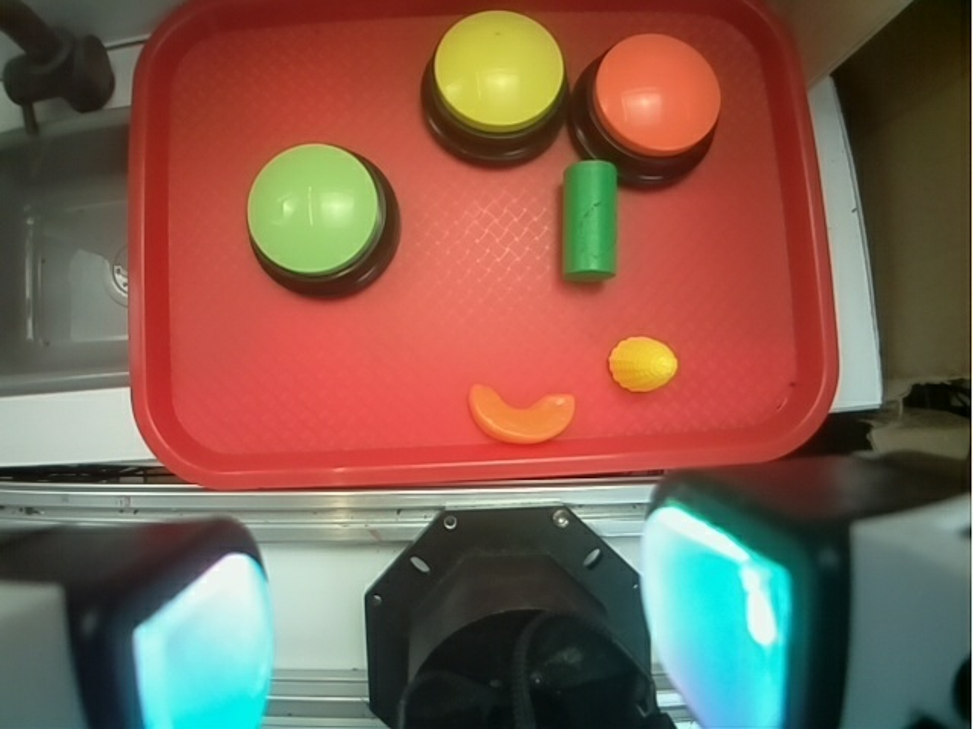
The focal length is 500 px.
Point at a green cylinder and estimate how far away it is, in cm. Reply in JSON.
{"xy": [593, 178], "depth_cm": 26.8}
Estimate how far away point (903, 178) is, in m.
0.28
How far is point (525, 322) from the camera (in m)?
0.29
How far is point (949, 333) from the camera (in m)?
0.26
